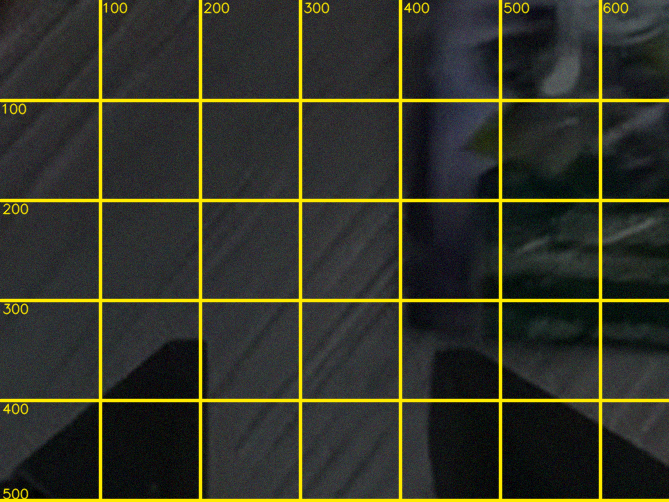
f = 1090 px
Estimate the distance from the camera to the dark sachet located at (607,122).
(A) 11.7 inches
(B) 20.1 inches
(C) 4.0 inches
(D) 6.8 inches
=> D
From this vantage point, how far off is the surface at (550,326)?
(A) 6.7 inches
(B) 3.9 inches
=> A
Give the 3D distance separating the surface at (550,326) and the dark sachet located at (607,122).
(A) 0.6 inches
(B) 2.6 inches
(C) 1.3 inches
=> C
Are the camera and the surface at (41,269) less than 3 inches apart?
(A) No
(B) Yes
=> A
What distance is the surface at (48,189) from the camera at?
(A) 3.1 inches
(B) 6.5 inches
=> B
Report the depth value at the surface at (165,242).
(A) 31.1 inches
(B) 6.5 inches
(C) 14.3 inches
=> B
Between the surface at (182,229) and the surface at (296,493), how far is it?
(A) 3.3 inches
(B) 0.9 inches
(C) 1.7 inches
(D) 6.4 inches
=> C
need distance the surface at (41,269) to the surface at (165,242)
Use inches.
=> 0.8 inches
